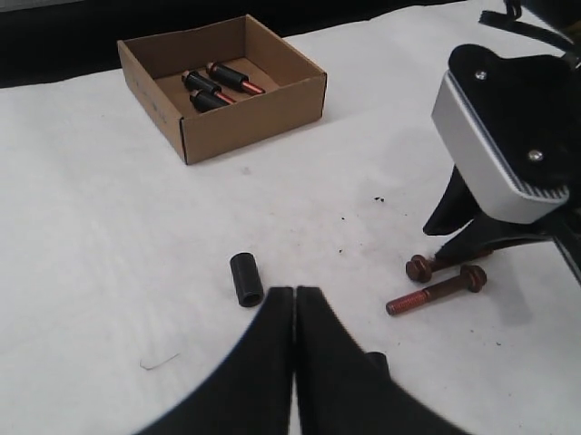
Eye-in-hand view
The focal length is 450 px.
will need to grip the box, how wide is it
About 16.2 centimeters.
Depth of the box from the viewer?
Estimated at 39.5 centimeters.
